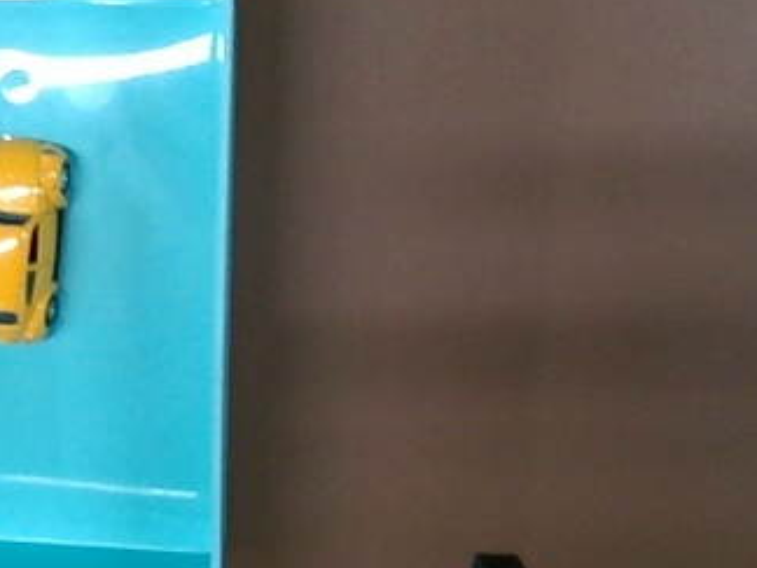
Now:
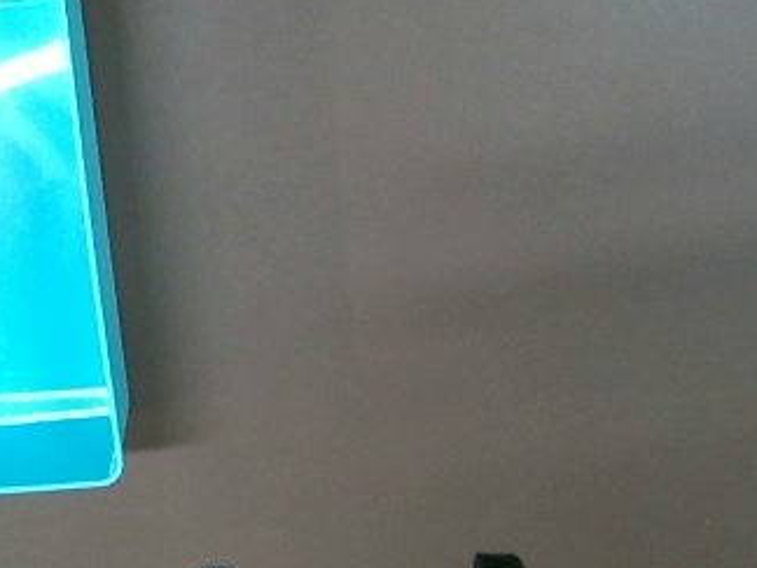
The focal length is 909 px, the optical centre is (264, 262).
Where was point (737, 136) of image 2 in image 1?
out of view
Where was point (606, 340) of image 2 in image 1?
out of view
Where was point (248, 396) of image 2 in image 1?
[382, 554]
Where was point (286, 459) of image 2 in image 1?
out of view
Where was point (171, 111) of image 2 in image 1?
[337, 174]
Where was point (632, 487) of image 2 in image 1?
out of view
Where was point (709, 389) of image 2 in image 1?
out of view
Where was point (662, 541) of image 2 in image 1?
out of view
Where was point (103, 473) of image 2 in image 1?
out of view
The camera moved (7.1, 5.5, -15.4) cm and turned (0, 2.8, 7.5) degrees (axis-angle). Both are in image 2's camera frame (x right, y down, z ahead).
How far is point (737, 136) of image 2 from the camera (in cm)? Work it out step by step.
Same point in image 1: out of view, so can't triangulate
Depth ≈ 62.1 cm
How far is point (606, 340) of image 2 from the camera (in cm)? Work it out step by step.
Same point in image 1: out of view, so can't triangulate
Depth ≈ 64.5 cm
